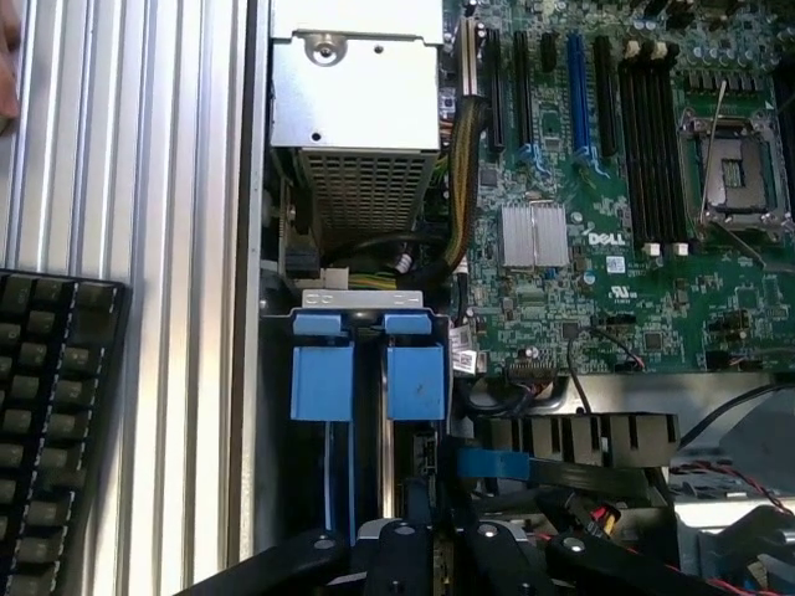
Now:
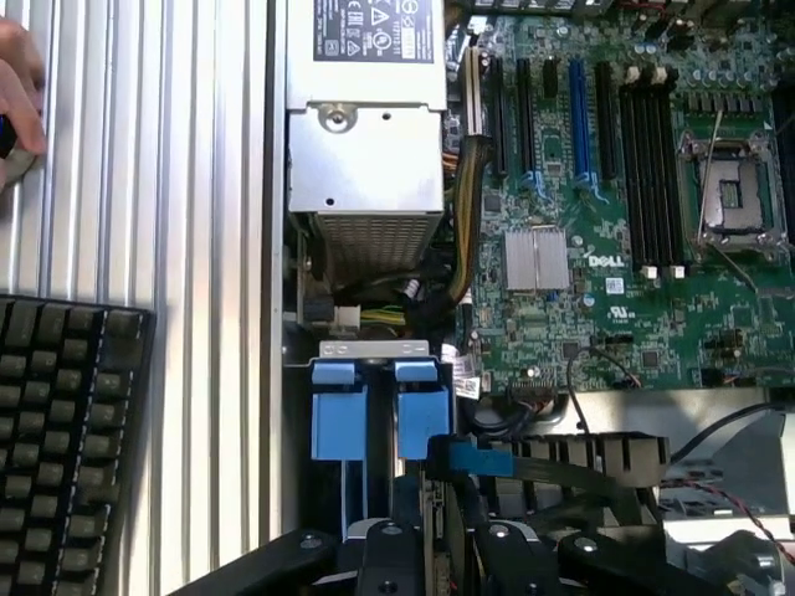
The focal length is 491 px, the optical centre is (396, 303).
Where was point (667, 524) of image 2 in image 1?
[678, 507]
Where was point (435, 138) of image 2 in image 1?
[431, 76]
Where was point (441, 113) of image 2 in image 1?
[437, 49]
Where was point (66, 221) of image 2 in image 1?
[38, 191]
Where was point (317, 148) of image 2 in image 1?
[302, 80]
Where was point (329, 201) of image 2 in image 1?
[315, 136]
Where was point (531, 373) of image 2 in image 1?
[529, 353]
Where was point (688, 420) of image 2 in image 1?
[692, 405]
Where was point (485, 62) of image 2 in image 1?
[481, 33]
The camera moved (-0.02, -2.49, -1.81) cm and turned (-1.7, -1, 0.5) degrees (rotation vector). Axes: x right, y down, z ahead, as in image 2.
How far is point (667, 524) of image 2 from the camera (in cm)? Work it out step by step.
Same point in image 1: (678, 507)
Lens distortion: small
Without the rotation = (678, 507) rotated by (1.7, 1, -0.5) degrees = (688, 490)
Parallax in y = 490 - 524 = -34 px
Pixels from centre = 490 - 303 = 187 px
Depth = (focal length × move down - pixels from centre × move ahead) / parallax = (491 × (-2.49) - 187 × (-1.81)) / (-34) = (-1222.59 - (-338.47)) / (-34) = -884.12 / (-34) = 26.0 cm
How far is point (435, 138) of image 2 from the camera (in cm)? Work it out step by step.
Same point in image 1: (431, 76)
Lens distortion: small
Without the rotation = (431, 76) rotated by (1.7, 1, -0.5) degrees = (438, 57)
Parallax in y = 57 - 138 = -81 px
Pixels from centre = 57 - 303 = -246 px
Depth = (focal length × move down - pixels from centre × move ahead) / parallax = (491 × (-2.49) - (-246) × (-1.81)) / (-81) = (-1222.59 - 445.26) / (-81) = -1667.85 / (-81) = 20.6 cm
